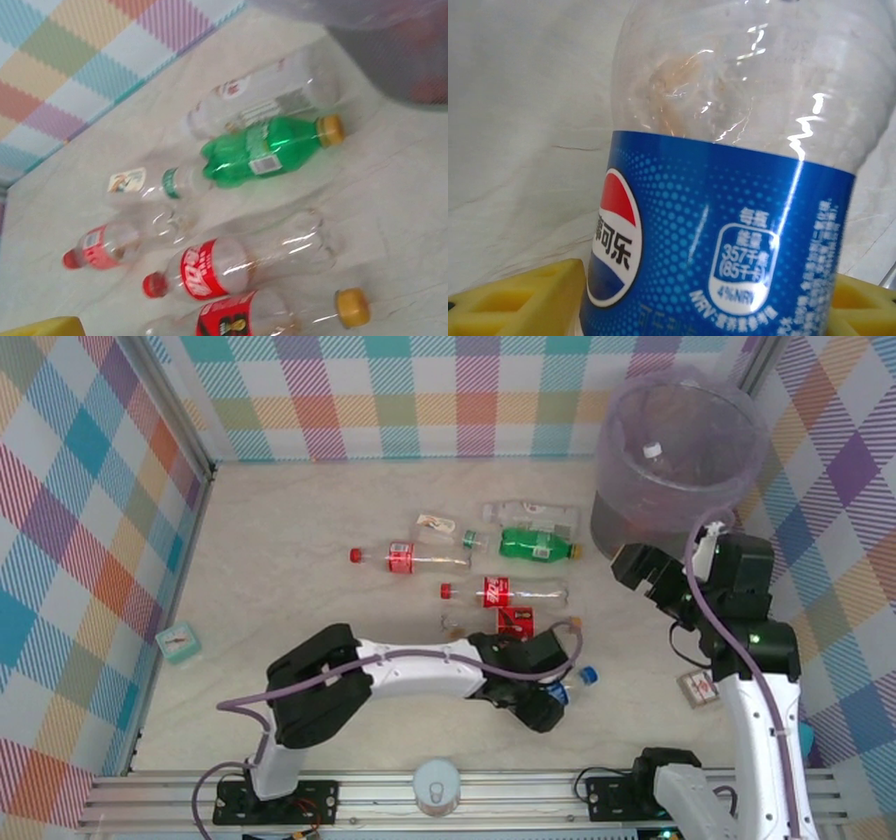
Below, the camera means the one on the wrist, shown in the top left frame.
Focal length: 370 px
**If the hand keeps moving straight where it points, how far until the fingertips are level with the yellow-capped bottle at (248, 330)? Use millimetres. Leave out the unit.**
164

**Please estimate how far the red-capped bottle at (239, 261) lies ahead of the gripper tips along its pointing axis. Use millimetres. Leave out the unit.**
230

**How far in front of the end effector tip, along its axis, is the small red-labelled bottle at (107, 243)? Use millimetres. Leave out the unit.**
339

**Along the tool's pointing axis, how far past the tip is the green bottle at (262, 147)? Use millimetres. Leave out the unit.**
295

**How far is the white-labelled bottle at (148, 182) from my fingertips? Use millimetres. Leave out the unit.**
416

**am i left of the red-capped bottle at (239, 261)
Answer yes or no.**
no

